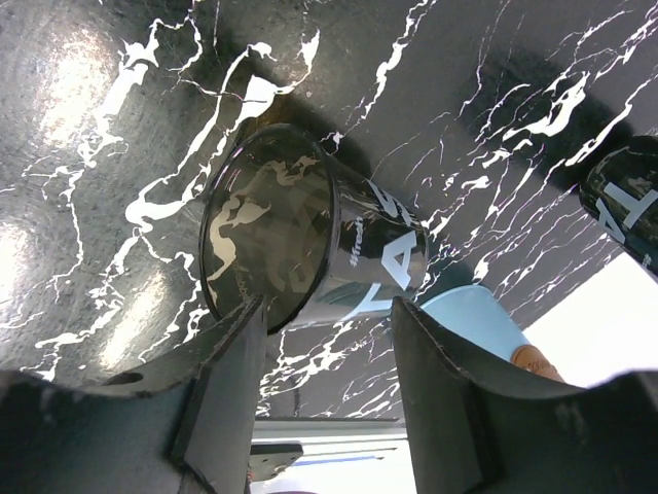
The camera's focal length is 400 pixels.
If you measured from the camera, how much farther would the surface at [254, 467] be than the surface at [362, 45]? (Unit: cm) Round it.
About 26 cm.
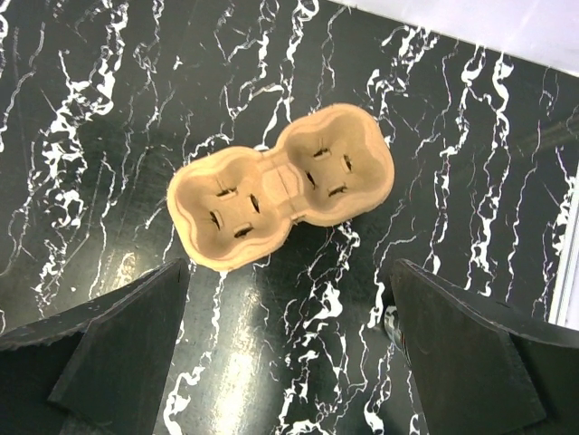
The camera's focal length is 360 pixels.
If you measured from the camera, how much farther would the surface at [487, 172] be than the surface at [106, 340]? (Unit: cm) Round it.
About 34 cm.
